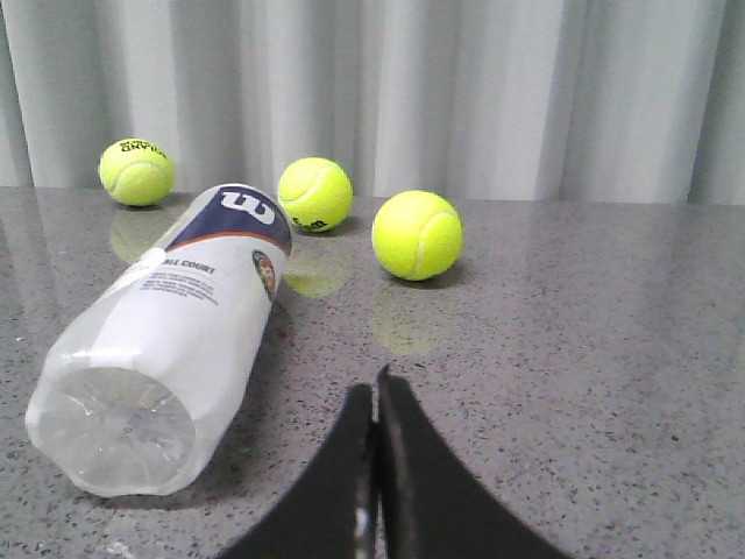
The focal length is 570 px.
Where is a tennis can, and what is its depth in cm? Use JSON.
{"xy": [176, 332], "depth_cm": 21.5}
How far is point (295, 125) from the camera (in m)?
0.62
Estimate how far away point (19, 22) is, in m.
0.58
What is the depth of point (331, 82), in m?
0.62
